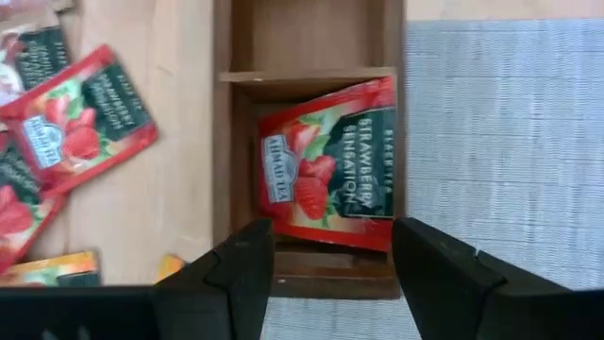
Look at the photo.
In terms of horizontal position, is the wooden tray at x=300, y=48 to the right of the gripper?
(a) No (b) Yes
(a) No
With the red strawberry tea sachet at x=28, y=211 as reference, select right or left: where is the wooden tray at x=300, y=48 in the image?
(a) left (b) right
(b) right
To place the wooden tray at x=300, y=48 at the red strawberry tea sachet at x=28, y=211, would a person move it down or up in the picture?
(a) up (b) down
(b) down
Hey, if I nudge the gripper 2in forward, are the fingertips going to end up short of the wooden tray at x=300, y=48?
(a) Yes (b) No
(a) Yes
